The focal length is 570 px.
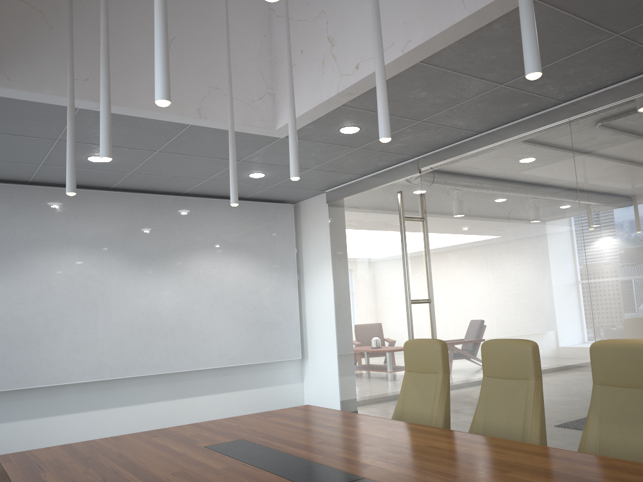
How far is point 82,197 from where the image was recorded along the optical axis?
24.3 feet

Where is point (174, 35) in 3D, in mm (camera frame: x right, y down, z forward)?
(-1338, -1878, 5203)

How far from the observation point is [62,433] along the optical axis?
7.09 metres

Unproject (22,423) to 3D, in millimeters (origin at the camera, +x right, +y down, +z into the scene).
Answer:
(-3605, 2199, 6868)

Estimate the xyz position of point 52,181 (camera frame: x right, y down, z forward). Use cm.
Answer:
(-339, -75, 717)

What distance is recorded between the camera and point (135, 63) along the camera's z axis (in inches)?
195

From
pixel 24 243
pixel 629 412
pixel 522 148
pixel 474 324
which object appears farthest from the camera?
pixel 24 243

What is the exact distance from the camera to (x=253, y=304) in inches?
339

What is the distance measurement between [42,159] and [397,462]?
17.2 feet

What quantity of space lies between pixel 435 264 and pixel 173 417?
4.20m

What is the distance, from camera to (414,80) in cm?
470

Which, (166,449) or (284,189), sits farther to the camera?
(284,189)

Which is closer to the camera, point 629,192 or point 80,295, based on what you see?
point 629,192

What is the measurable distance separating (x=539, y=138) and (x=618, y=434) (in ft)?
11.0

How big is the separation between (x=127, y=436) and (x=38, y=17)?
3.33 m

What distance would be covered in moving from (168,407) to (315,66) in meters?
5.18

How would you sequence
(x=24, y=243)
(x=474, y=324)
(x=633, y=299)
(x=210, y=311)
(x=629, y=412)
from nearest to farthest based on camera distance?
(x=629, y=412), (x=633, y=299), (x=474, y=324), (x=24, y=243), (x=210, y=311)

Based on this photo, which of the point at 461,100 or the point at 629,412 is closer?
the point at 629,412

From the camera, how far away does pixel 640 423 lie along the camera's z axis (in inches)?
121

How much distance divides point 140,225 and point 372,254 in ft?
10.5

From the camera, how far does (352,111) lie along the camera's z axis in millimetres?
5330

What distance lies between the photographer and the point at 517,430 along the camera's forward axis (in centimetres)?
364

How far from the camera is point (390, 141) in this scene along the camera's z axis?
6356 mm
